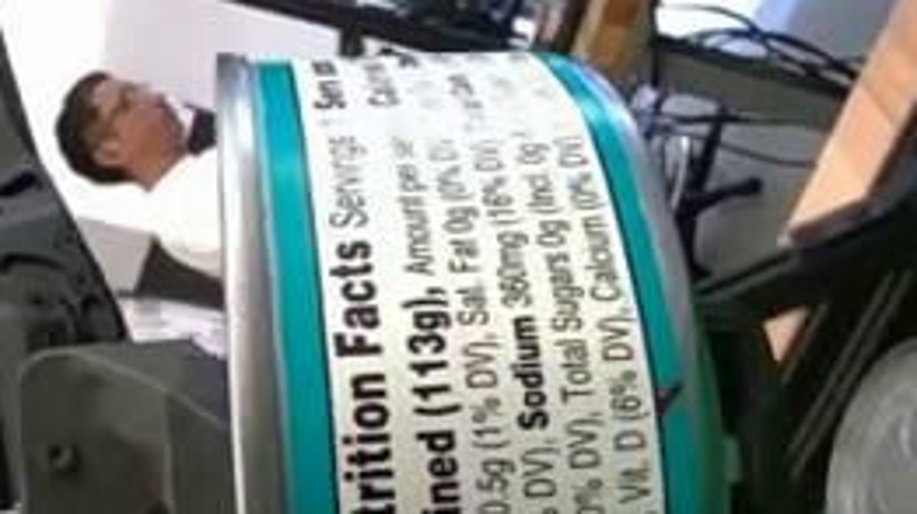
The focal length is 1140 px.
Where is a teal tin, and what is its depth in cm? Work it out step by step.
Location: (481, 459)
Edges: (239, 513), (721, 483)
Apparent span = √((721 − 239)² + (513 − 483)²) = 483 px
Physical span ≈ 3.3 cm
Depth = focal length × physical span ÷ apparent span = 1140 × 3.3 ÷ 483 = 7.8 cm
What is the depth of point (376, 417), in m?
0.077
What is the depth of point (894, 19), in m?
0.548
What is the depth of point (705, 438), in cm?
8.0
